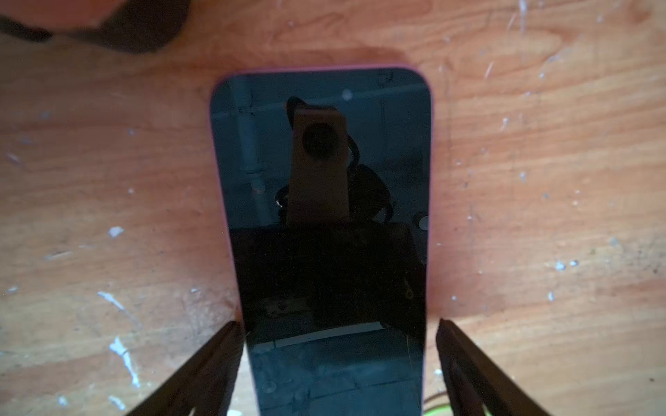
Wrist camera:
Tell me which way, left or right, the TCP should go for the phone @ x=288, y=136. left
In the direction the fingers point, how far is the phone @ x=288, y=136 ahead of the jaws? 1.4 centimetres
